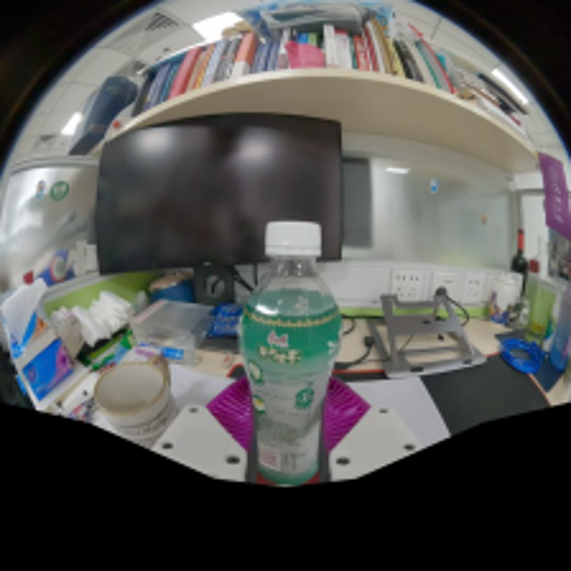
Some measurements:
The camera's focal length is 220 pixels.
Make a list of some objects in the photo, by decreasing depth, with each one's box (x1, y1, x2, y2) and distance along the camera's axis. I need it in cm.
1. gray laptop stand: [367, 288, 487, 377], 46.7 cm
2. blue snack packet: [206, 303, 242, 339], 45.5 cm
3. black computer monitor: [97, 115, 342, 273], 38.1 cm
4. clear plastic box: [130, 301, 214, 365], 36.0 cm
5. white paper sheet: [349, 377, 449, 446], 24.5 cm
6. white paper cup: [94, 357, 178, 446], 19.4 cm

